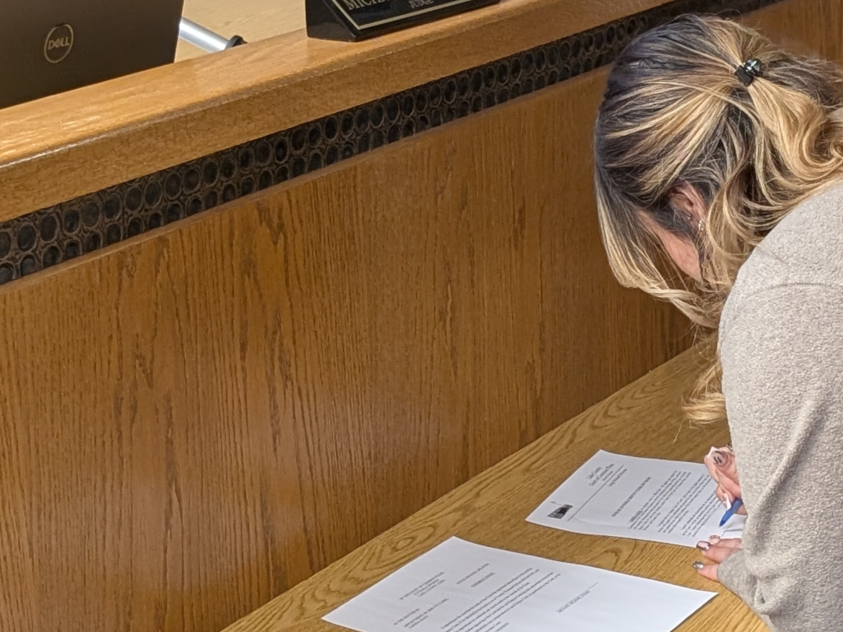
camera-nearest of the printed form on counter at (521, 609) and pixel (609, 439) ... printed form on counter at (521, 609)
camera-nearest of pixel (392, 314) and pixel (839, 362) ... pixel (839, 362)
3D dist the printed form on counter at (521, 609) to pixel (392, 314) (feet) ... 1
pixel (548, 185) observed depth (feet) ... 9
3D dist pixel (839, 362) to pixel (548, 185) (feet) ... 3
